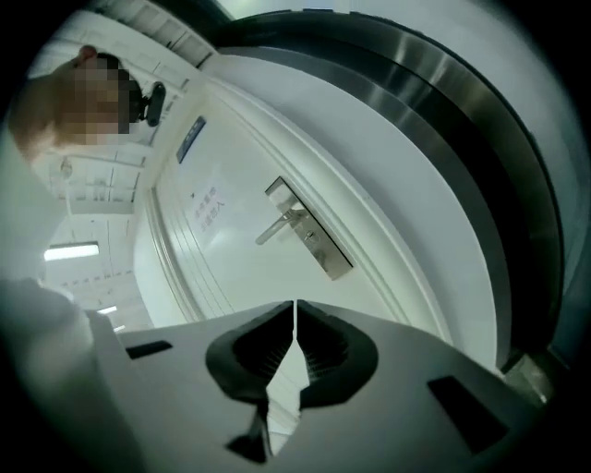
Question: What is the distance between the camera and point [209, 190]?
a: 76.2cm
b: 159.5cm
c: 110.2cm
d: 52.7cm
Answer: d: 52.7cm

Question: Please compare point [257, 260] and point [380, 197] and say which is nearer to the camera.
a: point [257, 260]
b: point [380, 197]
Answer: b: point [380, 197]

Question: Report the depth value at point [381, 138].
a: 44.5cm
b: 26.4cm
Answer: b: 26.4cm

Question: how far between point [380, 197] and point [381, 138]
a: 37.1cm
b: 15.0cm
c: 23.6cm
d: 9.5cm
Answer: b: 15.0cm

